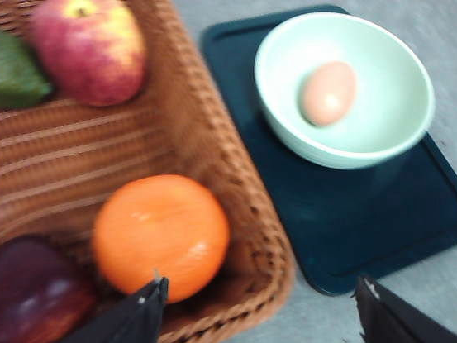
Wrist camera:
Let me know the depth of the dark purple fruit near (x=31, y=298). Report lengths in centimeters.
Approximately 18.4 centimeters.
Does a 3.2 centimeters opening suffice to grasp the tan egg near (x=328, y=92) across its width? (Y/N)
N.
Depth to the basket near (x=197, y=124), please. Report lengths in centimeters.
That's 26.4 centimeters.
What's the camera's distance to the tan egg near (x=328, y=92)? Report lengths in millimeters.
I'd say 318 millimeters.
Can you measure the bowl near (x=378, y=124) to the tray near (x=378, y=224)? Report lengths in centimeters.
Approximately 8.8 centimeters.
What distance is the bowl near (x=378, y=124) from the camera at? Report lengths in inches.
Somewhere near 12.8 inches.
